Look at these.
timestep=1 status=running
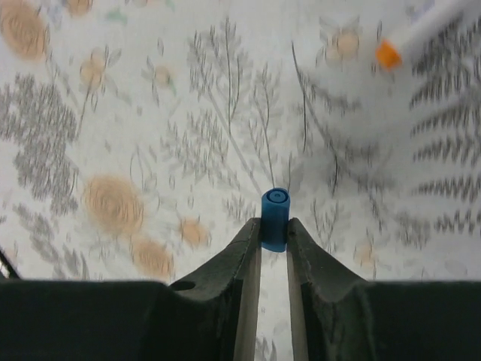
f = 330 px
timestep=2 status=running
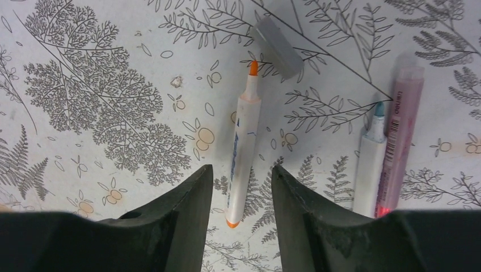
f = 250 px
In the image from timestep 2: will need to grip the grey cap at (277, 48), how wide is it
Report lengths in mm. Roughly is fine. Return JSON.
{"estimate_mm": 12}
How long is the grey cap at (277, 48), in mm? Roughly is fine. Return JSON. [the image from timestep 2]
{"estimate_mm": 32}
